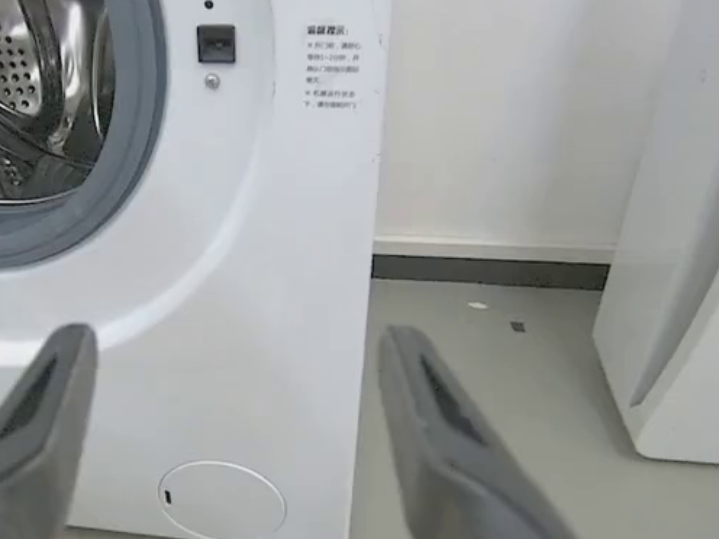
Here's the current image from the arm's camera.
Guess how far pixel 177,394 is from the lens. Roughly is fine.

Somewhere near 0.54 m.

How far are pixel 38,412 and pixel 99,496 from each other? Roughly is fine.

Approximately 0.59 m.

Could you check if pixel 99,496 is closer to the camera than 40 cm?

No

